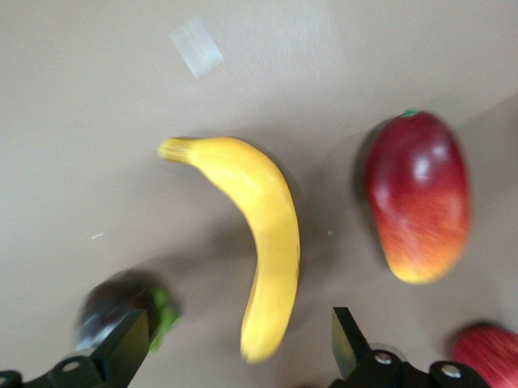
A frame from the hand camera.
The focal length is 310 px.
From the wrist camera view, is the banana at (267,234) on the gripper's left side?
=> no
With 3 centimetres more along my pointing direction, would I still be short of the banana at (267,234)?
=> yes
